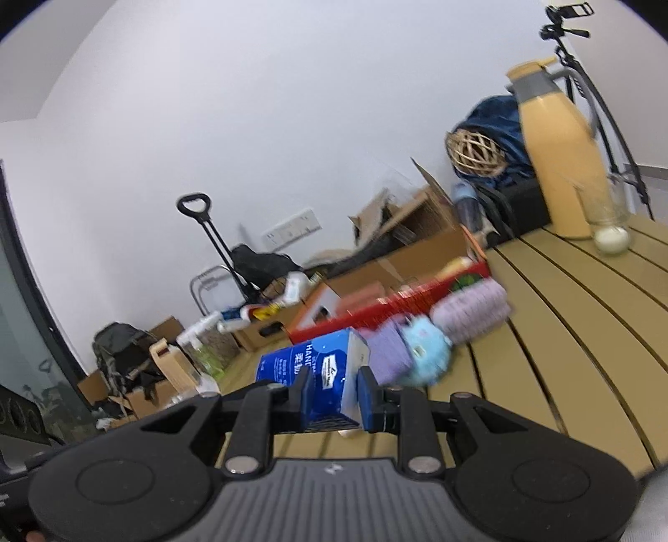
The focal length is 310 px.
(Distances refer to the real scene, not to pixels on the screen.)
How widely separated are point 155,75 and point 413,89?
1253 millimetres

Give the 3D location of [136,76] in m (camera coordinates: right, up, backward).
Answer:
(-1.060, 1.194, -1.062)

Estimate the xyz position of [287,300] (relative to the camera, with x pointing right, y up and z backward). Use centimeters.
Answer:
(-10.8, 0.2, -69.9)

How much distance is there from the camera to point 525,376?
0.257 m

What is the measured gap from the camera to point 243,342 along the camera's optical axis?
29.87 inches

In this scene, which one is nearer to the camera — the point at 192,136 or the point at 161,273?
the point at 192,136

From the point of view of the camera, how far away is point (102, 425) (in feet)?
3.981

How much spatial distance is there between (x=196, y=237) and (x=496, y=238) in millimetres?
1284

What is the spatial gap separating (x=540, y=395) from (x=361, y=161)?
42.29 inches

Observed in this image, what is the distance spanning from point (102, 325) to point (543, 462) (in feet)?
7.212

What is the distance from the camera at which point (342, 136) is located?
1.075 m

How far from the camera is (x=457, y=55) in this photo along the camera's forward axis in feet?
2.746

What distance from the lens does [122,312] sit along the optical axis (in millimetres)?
1664

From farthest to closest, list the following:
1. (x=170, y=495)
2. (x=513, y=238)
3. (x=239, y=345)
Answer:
(x=239, y=345)
(x=513, y=238)
(x=170, y=495)

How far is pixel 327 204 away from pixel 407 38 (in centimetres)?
78.1

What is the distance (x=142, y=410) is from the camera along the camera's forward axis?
3.199 feet

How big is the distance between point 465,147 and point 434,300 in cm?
73.4

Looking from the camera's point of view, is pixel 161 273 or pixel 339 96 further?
pixel 161 273

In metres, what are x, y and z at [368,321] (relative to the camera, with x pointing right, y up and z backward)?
(0.047, -0.029, -0.450)

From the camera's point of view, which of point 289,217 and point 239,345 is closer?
point 239,345

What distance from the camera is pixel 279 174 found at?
118.5 centimetres

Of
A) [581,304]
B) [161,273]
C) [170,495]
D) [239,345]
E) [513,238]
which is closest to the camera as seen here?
[170,495]

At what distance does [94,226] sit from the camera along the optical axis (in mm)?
1464
